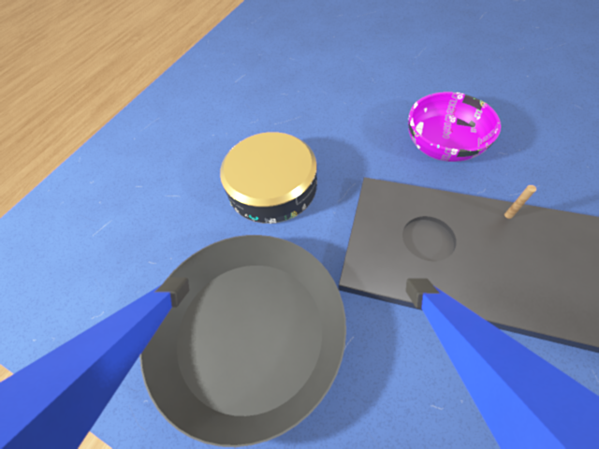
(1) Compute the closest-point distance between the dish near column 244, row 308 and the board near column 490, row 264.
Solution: 1 centimetre.
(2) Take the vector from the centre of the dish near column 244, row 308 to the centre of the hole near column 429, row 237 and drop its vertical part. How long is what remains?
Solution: 16 centimetres.
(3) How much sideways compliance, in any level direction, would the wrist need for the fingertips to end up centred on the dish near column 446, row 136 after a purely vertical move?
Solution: 24 centimetres.
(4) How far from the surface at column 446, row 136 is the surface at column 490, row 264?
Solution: 14 centimetres.
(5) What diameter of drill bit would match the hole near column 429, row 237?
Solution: 4 centimetres.
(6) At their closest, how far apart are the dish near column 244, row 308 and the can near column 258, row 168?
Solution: 2 centimetres.
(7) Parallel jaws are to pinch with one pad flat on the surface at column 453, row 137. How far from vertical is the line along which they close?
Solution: 0°.
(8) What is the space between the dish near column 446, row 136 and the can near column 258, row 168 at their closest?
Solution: 10 centimetres.
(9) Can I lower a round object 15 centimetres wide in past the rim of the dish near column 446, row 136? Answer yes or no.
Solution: No.
